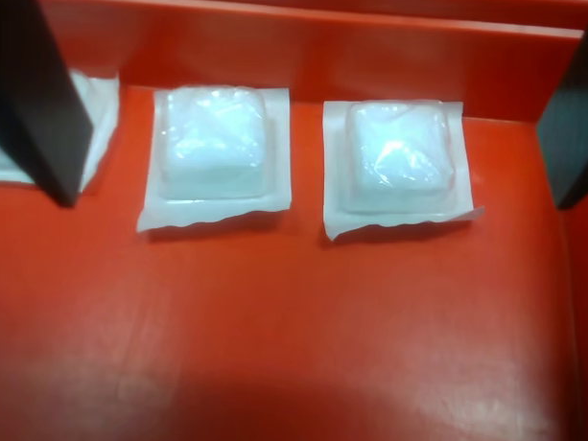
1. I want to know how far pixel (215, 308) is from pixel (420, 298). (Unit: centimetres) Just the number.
9.2
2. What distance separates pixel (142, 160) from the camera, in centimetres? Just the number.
29.6
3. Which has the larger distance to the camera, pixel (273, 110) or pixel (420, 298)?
pixel (273, 110)
